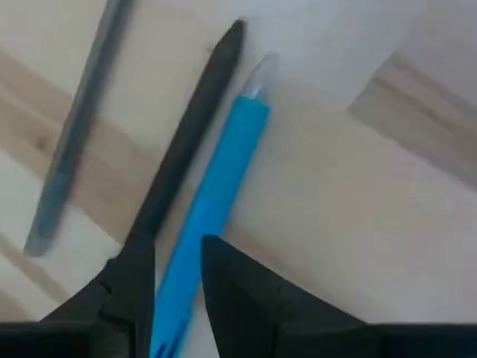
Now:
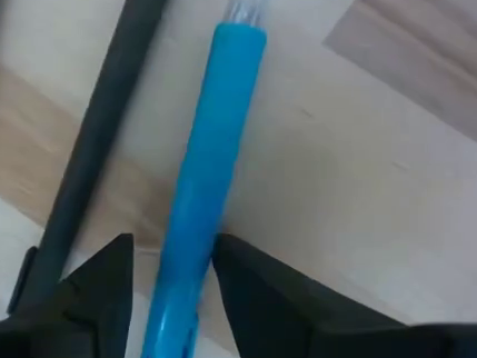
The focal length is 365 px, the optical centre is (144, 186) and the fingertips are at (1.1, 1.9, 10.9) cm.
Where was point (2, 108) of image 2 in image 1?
[99, 149]
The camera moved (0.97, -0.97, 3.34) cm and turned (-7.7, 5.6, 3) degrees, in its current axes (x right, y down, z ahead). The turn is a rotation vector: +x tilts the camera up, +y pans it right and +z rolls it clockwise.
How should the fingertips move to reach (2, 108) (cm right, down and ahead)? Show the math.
Same point in image 1: (99, 149)
Lens distortion: small
Corrected for the turn = (99, 149) rotated by (7.7, -5.6, -3) degrees = (57, 101)
Shift in x = 57 - 2 = 55 px
Pixels from centre = 57 - 144 = -87 px
Depth = (focal length * move right - pixels from centre * move ahead) / shift = (365 * 0.97 - (-87) * 3.34) / 55 = (354.05 - (-290.58)) / 55 = 644.63 / 55 = 11.7 cm
Right of the camera = (x - centre x) * depth / focal length = (2 - 144) * 11.7 / 365 = -4.6 cm
Down from the camera = (y - centre y) * depth / focal length = (108 - 186) * 11.7 / 365 = -2.5 cm
From the fingertips = (right, down, depth) - fingertips = (-4.6, -2.5, 11.7) - (1.1, 1.9, 10.9) = (-5.7, -4.4, 0.8) cm
Between the fingers? no
